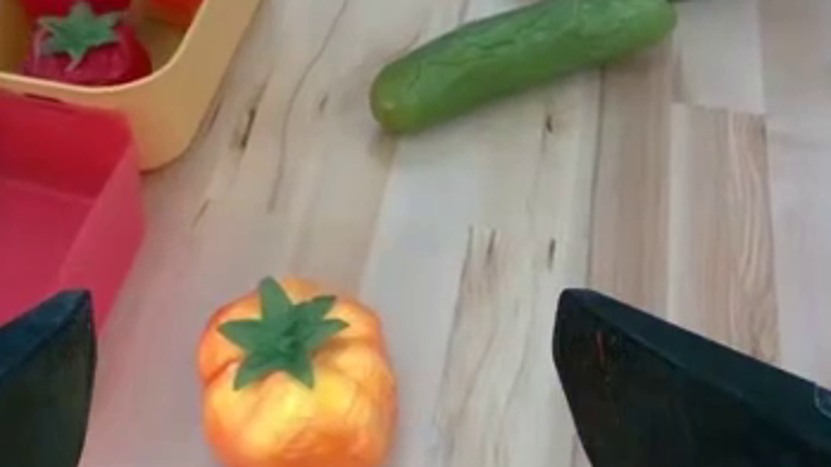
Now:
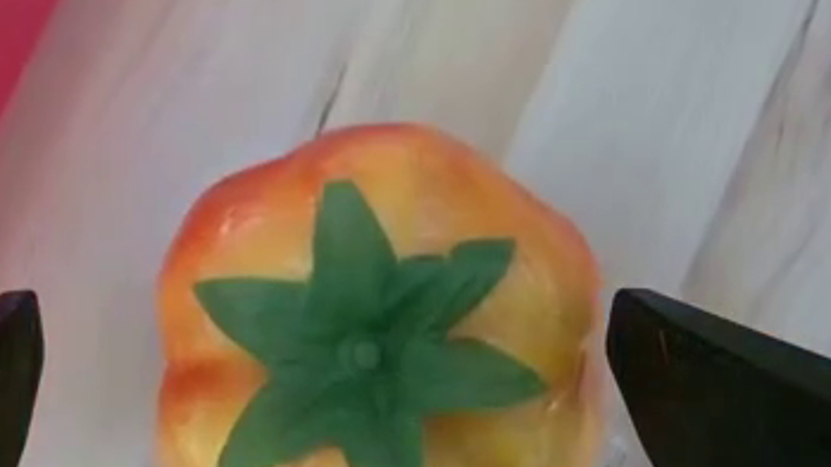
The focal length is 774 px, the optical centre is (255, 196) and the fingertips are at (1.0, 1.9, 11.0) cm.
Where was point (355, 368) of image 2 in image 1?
[282, 344]
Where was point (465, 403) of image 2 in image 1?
[324, 337]
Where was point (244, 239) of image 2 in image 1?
[234, 312]
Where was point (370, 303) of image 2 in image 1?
[286, 323]
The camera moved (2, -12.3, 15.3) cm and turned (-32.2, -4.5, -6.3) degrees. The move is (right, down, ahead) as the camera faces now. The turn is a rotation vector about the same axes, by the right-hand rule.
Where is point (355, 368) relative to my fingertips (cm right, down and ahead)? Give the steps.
In image 1: (282, 344)
Lens distortion: small
Corrected for the turn = (282, 344) rotated by (32.2, 4.5, 6.3) degrees = (356, -101)
Shift in y = -101 - 368 = -469 px
Pixels from centre = -101 - 196 = -297 px
Depth = (focal length × move down - pixels from centre × move ahead) / shift = (774 × (-12.3) - (-297) × 15.3) / (-469) = (-9520.2 - (-4544.1)) / (-469) = -4976.1 / (-469) = 10.6 cm
Right of the camera = (x - centre x) × depth / focal length = (355 - 255) × 10.6 / 774 = 1.4 cm
Down from the camera = (y - centre y) × depth / focal length = (368 - 196) × 10.6 / 774 = 2.4 cm
From the fingertips = (right, down, depth) - fingertips = (1.4, 2.4, 10.6) - (1.0, 1.9, 11.0) = (0.4, 0.5, -0.4) cm
Between the fingers? yes
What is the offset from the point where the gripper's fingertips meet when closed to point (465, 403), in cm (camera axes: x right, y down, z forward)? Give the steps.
In image 1: (324, 337)
Lens distortion: small
Corrected for the turn = (324, 337) rotated by (32.2, 4.5, 6.3) degrees = (402, -104)
Shift in y = -104 - 403 = -507 px
Pixels from centre = -104 - 196 = -300 px
Depth = (focal length × move down - pixels from centre × move ahead) / shift = (774 × (-12.3) - (-300) × 15.3) / (-507) = (-9520.2 - (-4590)) / (-507) = -4930.2 / (-507) = 9.7 cm
Right of the camera = (x - centre x) × depth / focal length = (465 - 255) × 9.7 / 774 = 2.6 cm
Down from the camera = (y - centre y) × depth / focal length = (403 - 196) × 9.7 / 774 = 2.6 cm
From the fingertips = (right, down, depth) - fingertips = (2.6, 2.6, 9.7) - (1.0, 1.9, 11.0) = (1.6, 0.7, -1.3) cm
Between the fingers? yes
